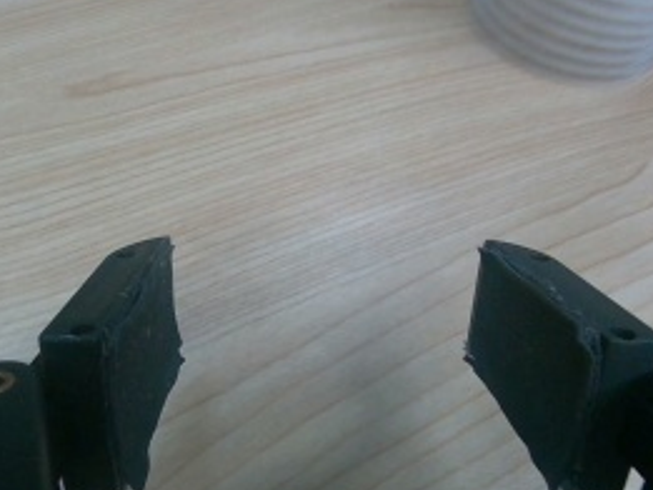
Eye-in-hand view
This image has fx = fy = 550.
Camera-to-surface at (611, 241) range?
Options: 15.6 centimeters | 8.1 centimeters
15.6 centimeters
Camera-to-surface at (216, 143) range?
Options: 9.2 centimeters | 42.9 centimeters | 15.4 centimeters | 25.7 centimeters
15.4 centimeters
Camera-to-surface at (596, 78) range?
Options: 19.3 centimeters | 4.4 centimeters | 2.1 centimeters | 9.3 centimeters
19.3 centimeters
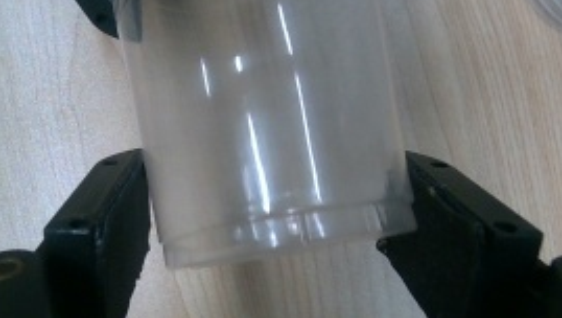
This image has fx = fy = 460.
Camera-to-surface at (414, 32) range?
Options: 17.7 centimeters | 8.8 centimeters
17.7 centimeters
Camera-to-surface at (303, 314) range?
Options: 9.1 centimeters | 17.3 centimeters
17.3 centimeters
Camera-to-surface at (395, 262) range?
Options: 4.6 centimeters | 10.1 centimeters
10.1 centimeters
